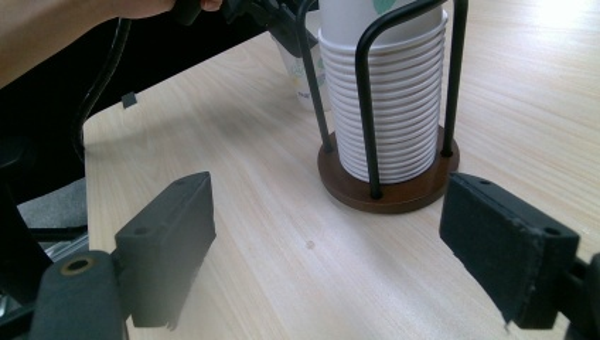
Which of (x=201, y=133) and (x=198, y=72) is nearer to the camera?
(x=201, y=133)

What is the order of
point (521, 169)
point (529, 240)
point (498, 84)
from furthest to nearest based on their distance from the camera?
point (498, 84), point (521, 169), point (529, 240)

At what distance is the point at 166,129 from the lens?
0.377 metres

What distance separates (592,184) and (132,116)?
1.594ft

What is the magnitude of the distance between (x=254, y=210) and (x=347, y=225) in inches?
3.03

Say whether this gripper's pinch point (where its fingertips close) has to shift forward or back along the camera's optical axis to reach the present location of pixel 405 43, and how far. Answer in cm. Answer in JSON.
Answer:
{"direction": "forward", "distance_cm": 4.0}

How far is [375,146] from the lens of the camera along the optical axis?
7.06 inches

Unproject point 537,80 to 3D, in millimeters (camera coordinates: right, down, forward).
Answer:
(216, -81, 277)

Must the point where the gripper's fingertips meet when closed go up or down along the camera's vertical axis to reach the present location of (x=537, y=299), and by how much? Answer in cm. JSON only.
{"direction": "down", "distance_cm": 2.1}

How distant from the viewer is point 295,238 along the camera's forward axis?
0.218 meters

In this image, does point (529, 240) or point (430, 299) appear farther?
point (430, 299)

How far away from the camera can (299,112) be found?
0.331m

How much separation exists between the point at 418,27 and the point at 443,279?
137 millimetres

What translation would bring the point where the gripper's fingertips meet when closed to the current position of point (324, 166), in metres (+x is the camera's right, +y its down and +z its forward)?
(0.011, -0.009, 0.133)

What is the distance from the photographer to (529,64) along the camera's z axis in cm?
29.6

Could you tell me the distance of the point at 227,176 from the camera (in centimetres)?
28.5

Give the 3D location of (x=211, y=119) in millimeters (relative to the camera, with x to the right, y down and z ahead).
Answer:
(-105, -59, 367)

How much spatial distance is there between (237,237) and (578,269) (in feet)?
0.656

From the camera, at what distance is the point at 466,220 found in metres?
0.086

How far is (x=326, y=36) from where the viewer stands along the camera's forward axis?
17.2 centimetres

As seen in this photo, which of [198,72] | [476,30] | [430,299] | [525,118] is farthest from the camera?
[198,72]

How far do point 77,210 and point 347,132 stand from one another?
1.428 metres

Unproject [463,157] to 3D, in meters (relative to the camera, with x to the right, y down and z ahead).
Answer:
(0.125, -0.009, 0.233)

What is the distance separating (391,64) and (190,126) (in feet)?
0.895

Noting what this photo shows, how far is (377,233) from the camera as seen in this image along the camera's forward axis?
20.6cm

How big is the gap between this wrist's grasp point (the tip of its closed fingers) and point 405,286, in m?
0.103

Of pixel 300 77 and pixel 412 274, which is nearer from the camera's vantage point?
pixel 412 274
